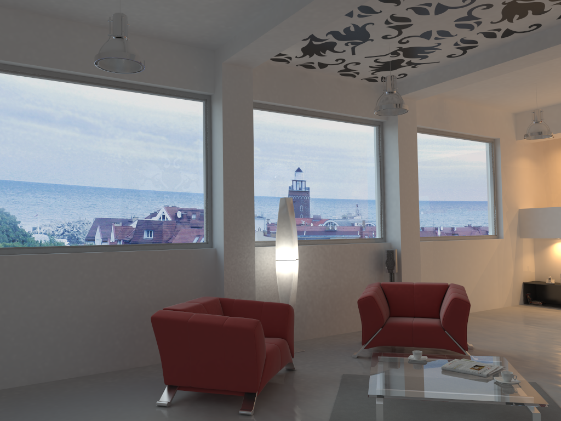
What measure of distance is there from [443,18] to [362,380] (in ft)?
11.9

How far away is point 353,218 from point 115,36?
4147mm

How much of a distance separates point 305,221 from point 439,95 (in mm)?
3176

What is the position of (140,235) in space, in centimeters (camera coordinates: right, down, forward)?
(-151, 28, 524)

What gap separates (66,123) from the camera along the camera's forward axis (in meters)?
4.89

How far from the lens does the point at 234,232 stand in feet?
18.0

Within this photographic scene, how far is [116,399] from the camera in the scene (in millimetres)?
4046

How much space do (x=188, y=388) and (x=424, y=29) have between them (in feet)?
13.9

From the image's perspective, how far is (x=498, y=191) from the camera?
28.6 ft

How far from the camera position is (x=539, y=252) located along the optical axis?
29.7 feet

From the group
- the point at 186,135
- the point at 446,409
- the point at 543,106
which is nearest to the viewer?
the point at 446,409

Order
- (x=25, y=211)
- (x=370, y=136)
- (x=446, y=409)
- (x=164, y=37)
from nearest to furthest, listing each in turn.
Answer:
(x=446, y=409) → (x=25, y=211) → (x=164, y=37) → (x=370, y=136)

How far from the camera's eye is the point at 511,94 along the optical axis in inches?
303

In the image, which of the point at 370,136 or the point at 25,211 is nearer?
the point at 25,211

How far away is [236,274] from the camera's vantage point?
18.0 ft

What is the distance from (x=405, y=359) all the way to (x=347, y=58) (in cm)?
366

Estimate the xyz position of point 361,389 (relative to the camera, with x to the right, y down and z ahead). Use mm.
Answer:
(698, 1544, 4194)

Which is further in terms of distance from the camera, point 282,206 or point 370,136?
point 370,136

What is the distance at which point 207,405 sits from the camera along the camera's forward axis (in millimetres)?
3886

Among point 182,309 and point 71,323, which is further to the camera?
point 71,323

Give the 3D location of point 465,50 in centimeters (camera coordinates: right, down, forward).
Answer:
(221, -190, 579)

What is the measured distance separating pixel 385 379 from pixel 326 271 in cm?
293

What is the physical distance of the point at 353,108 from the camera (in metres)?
6.82
